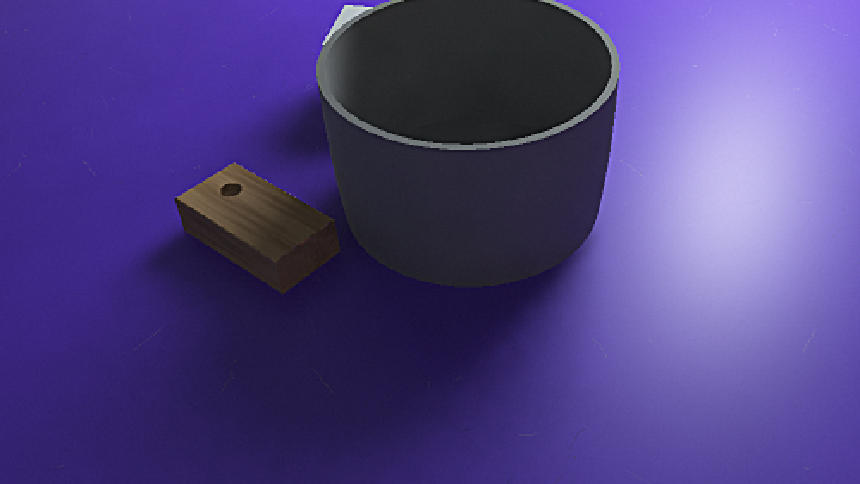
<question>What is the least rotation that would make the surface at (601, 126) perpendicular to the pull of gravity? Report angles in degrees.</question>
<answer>89</answer>
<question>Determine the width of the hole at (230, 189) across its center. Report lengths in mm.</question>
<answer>9</answer>
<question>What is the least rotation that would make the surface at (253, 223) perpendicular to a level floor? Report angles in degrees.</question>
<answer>90</answer>
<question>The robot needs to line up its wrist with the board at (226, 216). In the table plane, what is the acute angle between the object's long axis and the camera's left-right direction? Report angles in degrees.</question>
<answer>41</answer>
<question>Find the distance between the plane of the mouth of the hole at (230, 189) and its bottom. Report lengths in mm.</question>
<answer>4</answer>
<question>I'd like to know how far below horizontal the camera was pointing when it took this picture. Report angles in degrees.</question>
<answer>42</answer>
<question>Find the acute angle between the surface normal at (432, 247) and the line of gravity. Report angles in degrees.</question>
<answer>86</answer>
